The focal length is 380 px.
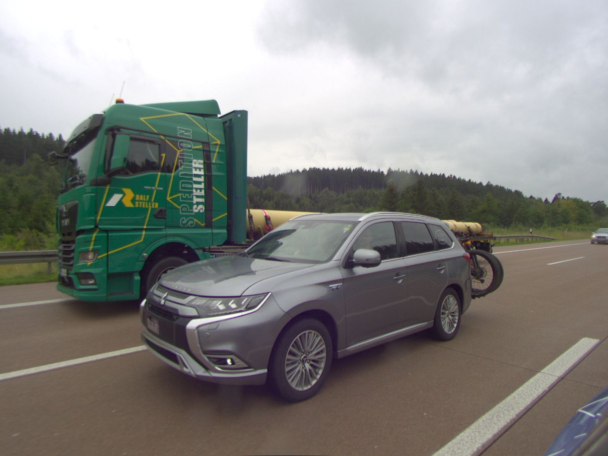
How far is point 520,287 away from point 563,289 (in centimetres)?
85

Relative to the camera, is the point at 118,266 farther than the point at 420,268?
Yes

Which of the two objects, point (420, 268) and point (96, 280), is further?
point (96, 280)

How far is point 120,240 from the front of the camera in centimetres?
624

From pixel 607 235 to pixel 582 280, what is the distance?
1238 inches

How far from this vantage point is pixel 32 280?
9.28 metres

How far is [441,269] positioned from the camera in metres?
4.86

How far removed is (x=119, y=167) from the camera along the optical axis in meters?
6.04

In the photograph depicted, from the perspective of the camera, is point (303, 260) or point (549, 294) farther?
point (549, 294)

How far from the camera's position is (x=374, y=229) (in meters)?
4.43

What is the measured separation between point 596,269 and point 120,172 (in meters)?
15.3

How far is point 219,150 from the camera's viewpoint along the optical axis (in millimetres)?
7351

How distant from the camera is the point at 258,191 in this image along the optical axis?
7.94 meters

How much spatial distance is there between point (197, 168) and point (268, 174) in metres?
1.65

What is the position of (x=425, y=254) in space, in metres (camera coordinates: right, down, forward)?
(1.51, 0.31, 4.80)

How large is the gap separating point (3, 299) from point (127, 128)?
14.0 ft

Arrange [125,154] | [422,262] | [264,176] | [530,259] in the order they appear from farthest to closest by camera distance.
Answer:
[530,259]
[264,176]
[125,154]
[422,262]

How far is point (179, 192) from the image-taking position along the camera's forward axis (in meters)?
6.69

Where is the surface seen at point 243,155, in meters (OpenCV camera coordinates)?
(-1.37, -1.54, 8.32)

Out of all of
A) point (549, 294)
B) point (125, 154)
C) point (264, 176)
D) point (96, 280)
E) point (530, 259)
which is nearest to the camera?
point (125, 154)

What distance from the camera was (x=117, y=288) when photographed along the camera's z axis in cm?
638

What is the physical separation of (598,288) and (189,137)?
394 inches

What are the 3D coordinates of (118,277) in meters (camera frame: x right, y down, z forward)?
(-3.19, 0.82, 6.35)
